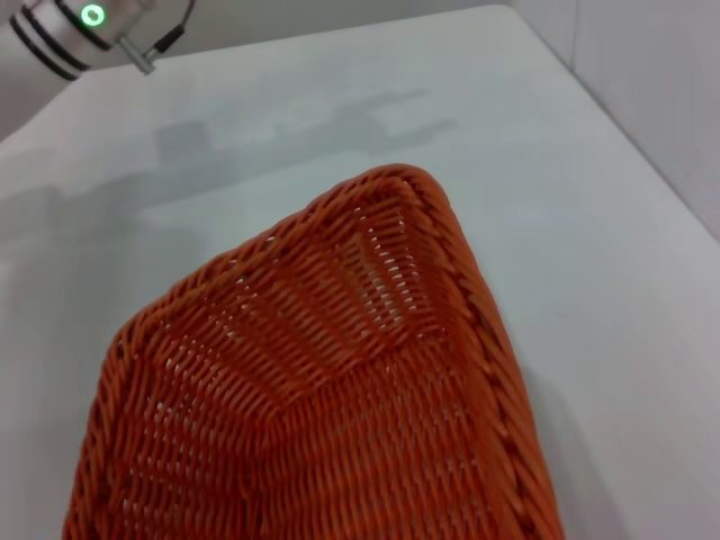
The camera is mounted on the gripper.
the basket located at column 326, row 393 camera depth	41.9 centimeters
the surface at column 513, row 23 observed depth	75.2 centimeters
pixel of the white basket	No white basket in view
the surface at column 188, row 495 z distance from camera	34.9 centimeters
